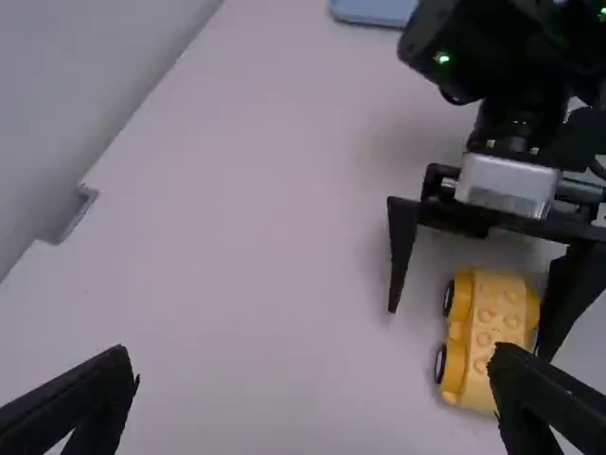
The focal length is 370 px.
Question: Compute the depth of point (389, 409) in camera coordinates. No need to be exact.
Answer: 0.25 m

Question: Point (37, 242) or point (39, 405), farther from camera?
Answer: point (37, 242)

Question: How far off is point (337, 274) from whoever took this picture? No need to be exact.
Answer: 0.31 m

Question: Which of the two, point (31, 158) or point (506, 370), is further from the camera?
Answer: point (31, 158)

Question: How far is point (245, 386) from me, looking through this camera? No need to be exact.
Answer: 0.27 m

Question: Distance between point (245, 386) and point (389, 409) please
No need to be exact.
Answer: 0.10 m

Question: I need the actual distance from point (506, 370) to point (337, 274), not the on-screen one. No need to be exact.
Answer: 0.22 m

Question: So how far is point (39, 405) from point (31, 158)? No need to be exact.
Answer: 0.38 m

